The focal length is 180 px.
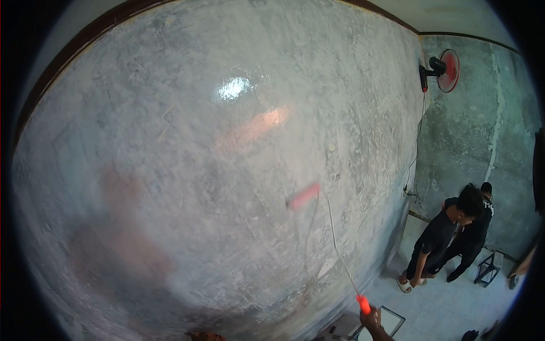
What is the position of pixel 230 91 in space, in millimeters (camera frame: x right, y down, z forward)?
(-97, -159, 312)

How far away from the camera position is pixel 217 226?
1.224 feet

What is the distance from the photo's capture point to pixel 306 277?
0.651 m

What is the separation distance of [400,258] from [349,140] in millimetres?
2580

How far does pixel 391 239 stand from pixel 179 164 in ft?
5.680

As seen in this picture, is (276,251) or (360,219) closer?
(276,251)

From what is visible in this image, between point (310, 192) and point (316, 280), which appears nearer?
point (310, 192)

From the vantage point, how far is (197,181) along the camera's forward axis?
1.072ft

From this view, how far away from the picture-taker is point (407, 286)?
1.348 m

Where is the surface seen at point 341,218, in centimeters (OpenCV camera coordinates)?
(25.1, 18.8, 65.8)

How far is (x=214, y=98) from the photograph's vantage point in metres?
0.301

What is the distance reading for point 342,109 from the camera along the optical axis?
0.498 m

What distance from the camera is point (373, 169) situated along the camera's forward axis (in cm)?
70.8

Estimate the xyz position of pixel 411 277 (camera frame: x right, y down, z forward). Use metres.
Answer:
(1.139, 0.913, 0.974)

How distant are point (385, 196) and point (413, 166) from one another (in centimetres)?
57.8

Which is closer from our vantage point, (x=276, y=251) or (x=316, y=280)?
(x=276, y=251)

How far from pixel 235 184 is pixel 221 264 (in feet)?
0.766

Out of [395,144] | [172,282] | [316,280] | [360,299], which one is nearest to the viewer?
[172,282]

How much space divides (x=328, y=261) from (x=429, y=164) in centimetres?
205.4

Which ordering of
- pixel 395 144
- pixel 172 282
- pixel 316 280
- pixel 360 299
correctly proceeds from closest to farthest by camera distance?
1. pixel 172 282
2. pixel 360 299
3. pixel 316 280
4. pixel 395 144

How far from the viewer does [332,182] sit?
556 millimetres

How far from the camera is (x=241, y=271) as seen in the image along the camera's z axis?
450 millimetres

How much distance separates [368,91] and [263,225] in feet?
1.965
